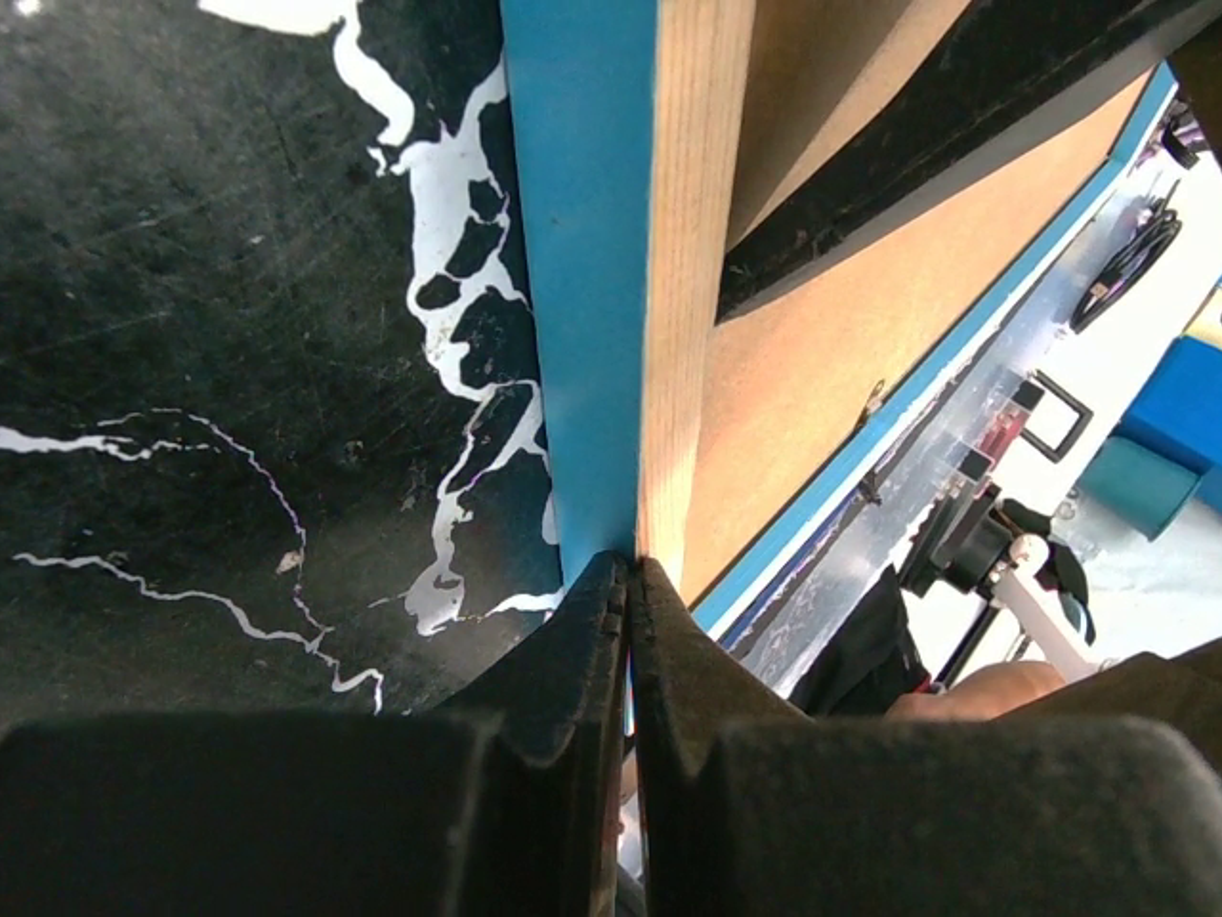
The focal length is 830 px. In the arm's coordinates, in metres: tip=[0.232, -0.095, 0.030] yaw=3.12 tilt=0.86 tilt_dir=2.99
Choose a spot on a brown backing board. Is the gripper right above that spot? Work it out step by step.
Brown backing board: pixel (802, 358)
Going straight down, the gripper lands at: (561, 514)
Error right in the picture ≈ 0.070 m
Error up in the picture ≈ -0.010 m, after correcting for the viewing angle (in raw pixels, the point is above the landing spot)
Picture right, in the arm's axes = (cos(yaw), sin(yaw)) = (cos(3.12), sin(3.12)) = (-1.000, 0.022)
Picture up, in the arm's axes = (-sin(yaw), cos(yaw)) = (-0.022, -1.000)
Move = error right × picture right + error up × picture up = 0.070 × (-1.000, 0.022) + (-0.010) × (-0.022, -1.000) = (-0.070, 0.012) m
Target = tip + move = (0.232, -0.095) + (-0.070, 0.012) = (0.162, -0.083) m
Distance to move = √((-0.070)² + 0.012²) = 0.071 m
Lined up (within 0.02 m)? 0.071 ≥ 0.02, so no
